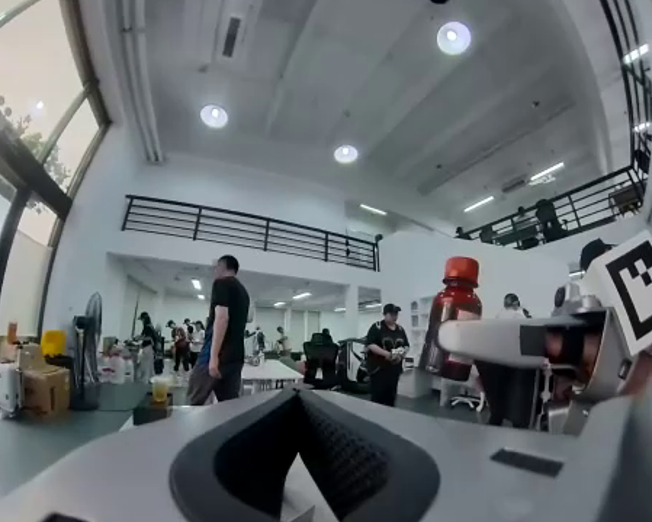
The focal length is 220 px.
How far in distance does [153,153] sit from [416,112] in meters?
6.302

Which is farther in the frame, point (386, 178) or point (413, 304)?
point (386, 178)

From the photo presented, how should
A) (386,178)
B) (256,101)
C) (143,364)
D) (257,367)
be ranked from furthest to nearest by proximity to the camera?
(386,178) > (256,101) > (143,364) > (257,367)

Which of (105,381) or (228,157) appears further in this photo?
(228,157)

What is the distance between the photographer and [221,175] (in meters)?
4.785

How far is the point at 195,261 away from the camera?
3.886 meters

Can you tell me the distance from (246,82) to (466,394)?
23.958 ft

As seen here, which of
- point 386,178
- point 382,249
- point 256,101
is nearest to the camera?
point 256,101

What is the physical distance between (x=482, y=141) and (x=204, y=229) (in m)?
7.850

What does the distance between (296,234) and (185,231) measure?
2.541 m

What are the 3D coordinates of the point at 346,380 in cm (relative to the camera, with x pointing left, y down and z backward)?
(-46.1, 240.6, -409.4)

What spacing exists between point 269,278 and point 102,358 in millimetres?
3798

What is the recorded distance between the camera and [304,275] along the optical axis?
196.79 inches

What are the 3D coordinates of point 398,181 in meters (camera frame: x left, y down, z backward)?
(-2.554, -2.799, -7.498)

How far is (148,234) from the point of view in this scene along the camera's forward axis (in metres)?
3.529

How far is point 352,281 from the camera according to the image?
5.587 meters

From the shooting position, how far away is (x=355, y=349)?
4.437m

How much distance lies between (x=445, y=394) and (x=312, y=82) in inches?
257.73

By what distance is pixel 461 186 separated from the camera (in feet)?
24.635

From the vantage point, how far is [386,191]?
7168mm

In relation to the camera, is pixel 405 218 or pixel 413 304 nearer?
pixel 413 304

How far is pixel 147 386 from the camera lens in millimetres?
3076

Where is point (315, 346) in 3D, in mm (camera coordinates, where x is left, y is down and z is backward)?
(133, 1258, -3068)
